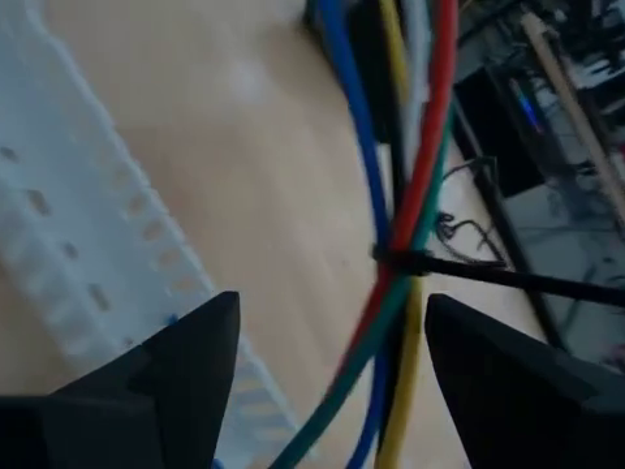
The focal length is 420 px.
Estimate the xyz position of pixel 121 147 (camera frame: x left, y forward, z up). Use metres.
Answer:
(0.100, 0.218, 0.045)

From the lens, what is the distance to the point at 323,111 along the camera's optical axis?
351mm

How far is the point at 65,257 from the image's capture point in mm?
183

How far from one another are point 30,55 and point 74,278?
0.368 feet

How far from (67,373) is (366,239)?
225 millimetres

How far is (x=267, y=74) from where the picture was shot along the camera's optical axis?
0.32m

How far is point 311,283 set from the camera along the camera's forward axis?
0.28m

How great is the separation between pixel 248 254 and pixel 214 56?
139 mm

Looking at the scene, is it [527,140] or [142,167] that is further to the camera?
[527,140]

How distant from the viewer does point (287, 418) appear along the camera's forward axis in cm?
23.4

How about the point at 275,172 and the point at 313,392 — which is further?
the point at 275,172

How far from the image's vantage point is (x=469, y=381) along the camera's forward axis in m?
0.09

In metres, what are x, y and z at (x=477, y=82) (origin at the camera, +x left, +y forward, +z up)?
(-0.769, 2.002, 0.710)

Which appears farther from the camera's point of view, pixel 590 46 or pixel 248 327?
pixel 590 46

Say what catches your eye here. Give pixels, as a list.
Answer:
- black ziptie (505,278)

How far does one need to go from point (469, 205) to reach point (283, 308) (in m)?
0.31

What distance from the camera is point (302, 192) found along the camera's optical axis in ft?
0.99

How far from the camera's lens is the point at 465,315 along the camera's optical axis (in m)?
0.09
